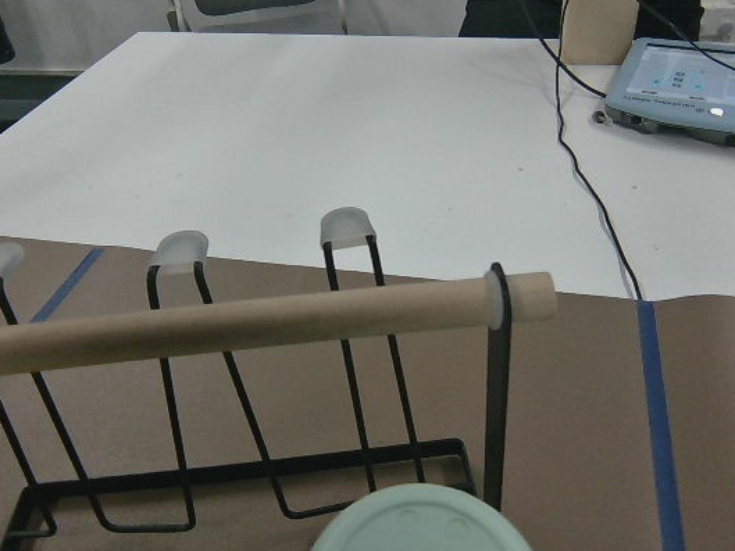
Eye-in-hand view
Which is farther away in this picture, pixel (720, 135) or the wooden dowel at pixel (210, 329)?

Pixel (720, 135).

the depth at pixel (485, 131)? Measure in cm. A rough figure will do.

80 cm.

Tell me how far into the scene pixel (528, 479) sits, measured from the camera. Measure in cm. A rough figure will do.

33 cm.

Estimate how far from the lens pixel (568, 269) is. Measure in cm. A rough figure will do.

60 cm.

what depth is pixel (320, 522) at
Measure in cm. A rough figure will do.

32 cm.

Estimate depth: pixel (304, 268). Measure in cm. A rough figure will do.

47 cm.

Guess how far pixel (542, 228) is from the lens. Measure in cm. A rough figure will do.

65 cm.

Find the distance between pixel (542, 228) and the wooden dowel at pixel (210, 329). Measure in cm. A rough figure will do.

52 cm.

